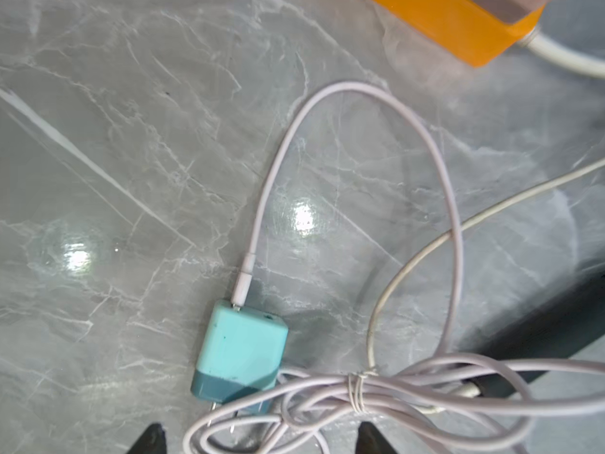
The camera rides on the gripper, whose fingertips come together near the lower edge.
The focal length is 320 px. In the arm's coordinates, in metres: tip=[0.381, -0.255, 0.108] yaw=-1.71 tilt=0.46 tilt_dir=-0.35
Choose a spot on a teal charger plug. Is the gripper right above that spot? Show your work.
Teal charger plug: pixel (240, 345)
Where the gripper would land: (249, 361)
Error right in the picture ≈ -0.005 m
Error up in the picture ≈ 0.007 m
Picture right, in the arm's axes = (cos(yaw), sin(yaw)) = (cos(-1.71), sin(-1.71)) = (-0.139, -0.990)
Picture up, in the arm's axes = (-sin(yaw), cos(yaw)) = (0.990, -0.139)
Move = error right * picture right + error up * picture up = -0.005 * (-0.139, -0.990) + 0.007 * (0.990, -0.139) = (0.008, 0.004) m
Target = tip + move = (0.381, -0.255) + (0.008, 0.004) = (0.389, -0.251) m
Distance to move = sqrt(0.008^2 + 0.004^2) = 0.009 m
Lined up (within 0.02 m)? 0.009 < 0.02, so yes
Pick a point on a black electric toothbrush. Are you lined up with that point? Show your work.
Black electric toothbrush: pixel (592, 317)
Where the gripper would land: (249, 361)
Error right in the picture ≈ 0.203 m
Error up in the picture ≈ 0.015 m
Picture right, in the arm's axes = (cos(yaw), sin(yaw)) = (cos(-1.71), sin(-1.71)) = (-0.139, -0.990)
Picture up, in the arm's axes = (-sin(yaw), cos(yaw)) = (0.990, -0.139)
Move = error right * picture right + error up * picture up = 0.203 * (-0.139, -0.990) + 0.015 * (0.990, -0.139) = (-0.013, -0.203) m
Target = tip + move = (0.381, -0.255) + (-0.013, -0.203) = (0.368, -0.458) m
Distance to move = sqrt((-0.013)^2 + (-0.203)^2) = 0.203 m
Lined up (within 0.02 m)? 0.203 >= 0.02, so no
